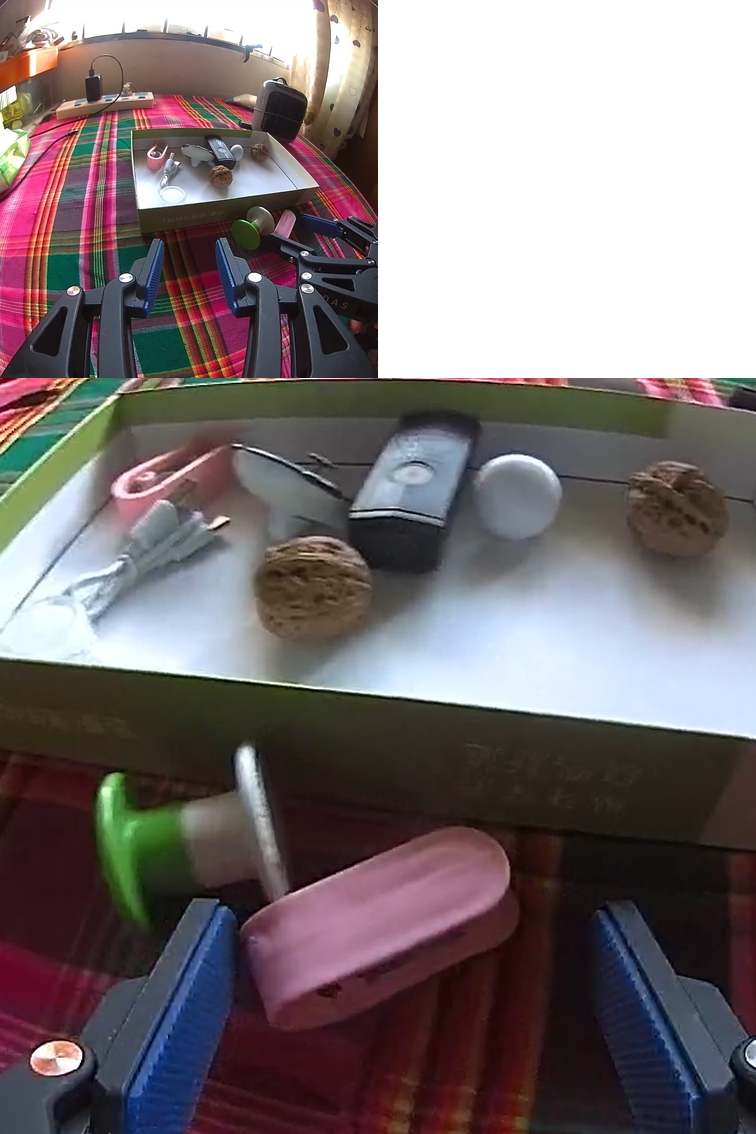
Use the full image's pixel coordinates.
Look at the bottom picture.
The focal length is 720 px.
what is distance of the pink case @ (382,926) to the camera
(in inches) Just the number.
4.5

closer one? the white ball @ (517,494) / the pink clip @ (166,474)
white ball

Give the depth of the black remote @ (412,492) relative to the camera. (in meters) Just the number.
0.191

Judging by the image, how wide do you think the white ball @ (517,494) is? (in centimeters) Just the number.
2.6

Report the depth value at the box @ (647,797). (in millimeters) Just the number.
131

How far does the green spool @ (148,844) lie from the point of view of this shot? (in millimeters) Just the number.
123

